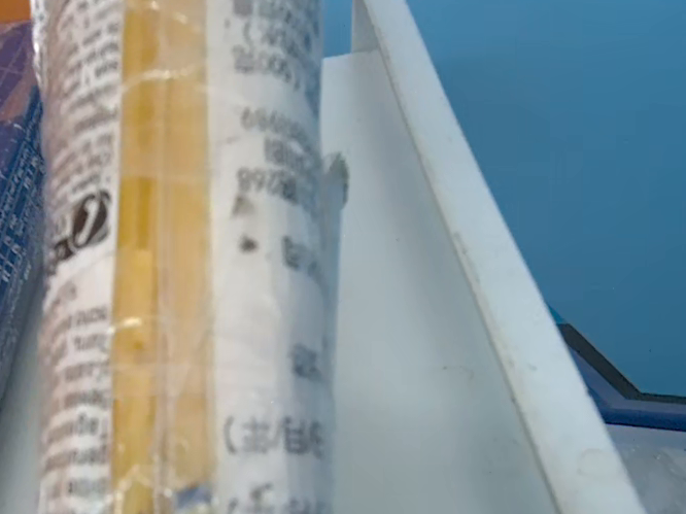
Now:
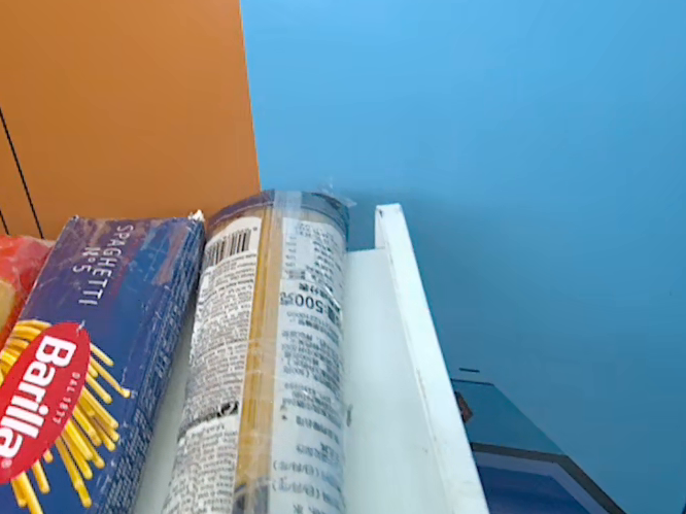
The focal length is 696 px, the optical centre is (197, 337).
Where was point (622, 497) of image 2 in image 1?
[629, 366]
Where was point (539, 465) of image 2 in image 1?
hidden
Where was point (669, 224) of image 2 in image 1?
out of view
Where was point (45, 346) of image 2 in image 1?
out of view
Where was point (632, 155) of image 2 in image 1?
out of view
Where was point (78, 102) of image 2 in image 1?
out of view
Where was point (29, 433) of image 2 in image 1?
out of view
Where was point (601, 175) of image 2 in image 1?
out of view
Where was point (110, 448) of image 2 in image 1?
out of view
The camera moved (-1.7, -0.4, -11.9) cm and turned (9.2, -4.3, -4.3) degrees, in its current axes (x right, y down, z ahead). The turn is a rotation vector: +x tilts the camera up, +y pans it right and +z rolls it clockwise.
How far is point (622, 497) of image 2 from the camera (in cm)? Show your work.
In image 1: (629, 366)
Lens distortion: small, but non-square pixels can throw off triangulation
Estimated depth ≈ 56.5 cm
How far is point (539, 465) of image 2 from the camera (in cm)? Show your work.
In image 1: hidden, so can't triangulate
Estimated depth ≈ 57.4 cm
